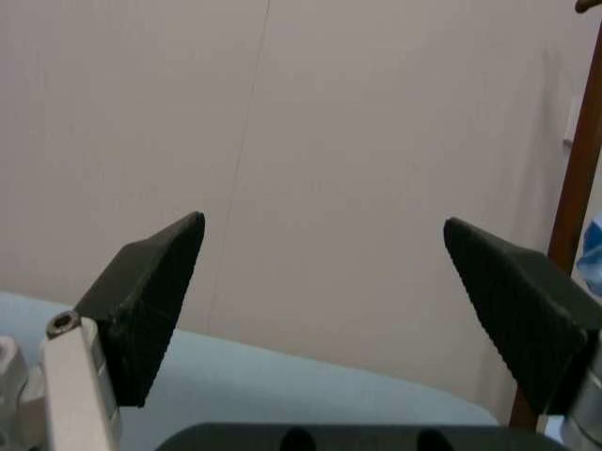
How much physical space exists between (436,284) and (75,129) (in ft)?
2.667

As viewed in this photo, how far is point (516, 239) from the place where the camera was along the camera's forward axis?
77.2cm

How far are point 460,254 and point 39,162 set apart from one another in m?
0.722

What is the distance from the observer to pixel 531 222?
2.548ft

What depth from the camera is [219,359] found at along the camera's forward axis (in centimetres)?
53.1

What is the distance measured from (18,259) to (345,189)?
0.651m

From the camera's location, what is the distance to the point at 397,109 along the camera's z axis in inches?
26.39

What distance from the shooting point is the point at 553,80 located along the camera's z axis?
751 mm

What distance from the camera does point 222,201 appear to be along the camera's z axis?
63.5cm

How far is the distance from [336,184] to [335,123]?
0.097m

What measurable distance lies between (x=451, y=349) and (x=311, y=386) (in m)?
0.411

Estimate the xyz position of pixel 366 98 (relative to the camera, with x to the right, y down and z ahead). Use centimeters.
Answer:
(14.7, -20.8, 65.1)

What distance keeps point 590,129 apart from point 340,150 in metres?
0.614

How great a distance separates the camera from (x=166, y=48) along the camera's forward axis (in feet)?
1.941

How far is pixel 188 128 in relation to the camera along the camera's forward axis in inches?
23.83

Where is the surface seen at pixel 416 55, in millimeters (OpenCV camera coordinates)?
(261, -284, 666)

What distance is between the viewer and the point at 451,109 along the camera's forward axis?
699 millimetres

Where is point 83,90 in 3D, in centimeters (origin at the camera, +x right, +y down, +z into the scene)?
(-40.6, -19.5, 57.3)
